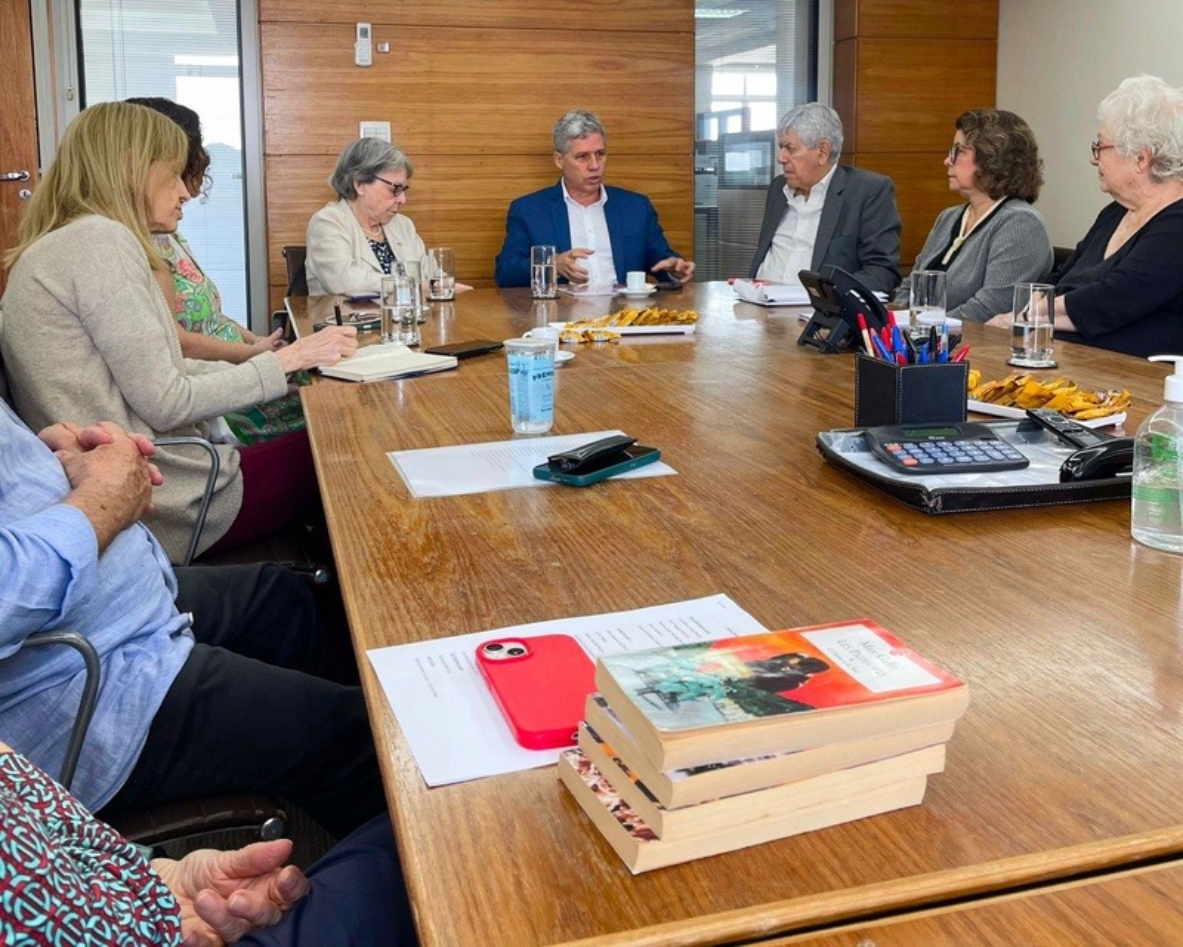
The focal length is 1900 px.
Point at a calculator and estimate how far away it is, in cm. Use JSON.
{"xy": [944, 449], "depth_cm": 183.7}
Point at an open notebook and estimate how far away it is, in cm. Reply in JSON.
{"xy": [388, 364], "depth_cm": 262.2}
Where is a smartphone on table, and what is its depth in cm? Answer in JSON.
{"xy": [601, 466], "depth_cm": 188.7}
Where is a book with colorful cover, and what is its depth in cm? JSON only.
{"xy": [723, 841], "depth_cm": 120.7}
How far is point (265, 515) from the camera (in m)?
2.59
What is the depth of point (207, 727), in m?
1.72
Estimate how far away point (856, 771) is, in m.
1.23
